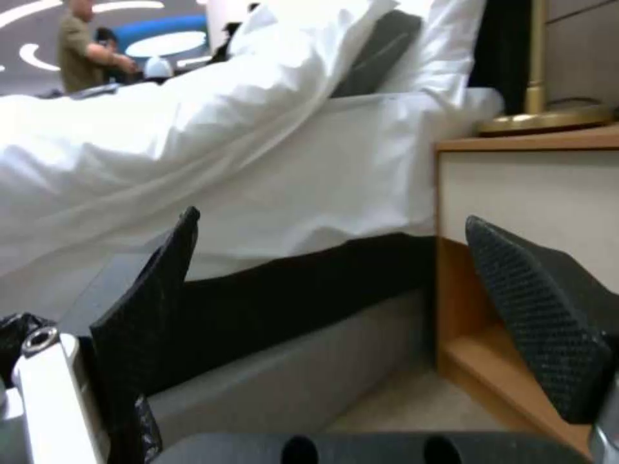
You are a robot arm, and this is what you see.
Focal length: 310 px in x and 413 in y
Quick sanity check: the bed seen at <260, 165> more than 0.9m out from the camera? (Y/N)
N
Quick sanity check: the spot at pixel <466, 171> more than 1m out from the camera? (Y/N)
N
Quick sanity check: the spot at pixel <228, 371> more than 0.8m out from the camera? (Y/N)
N
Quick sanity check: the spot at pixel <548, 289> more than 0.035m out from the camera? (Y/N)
Y
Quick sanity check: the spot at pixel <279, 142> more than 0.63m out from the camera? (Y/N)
N
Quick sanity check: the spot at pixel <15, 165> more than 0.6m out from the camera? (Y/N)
N
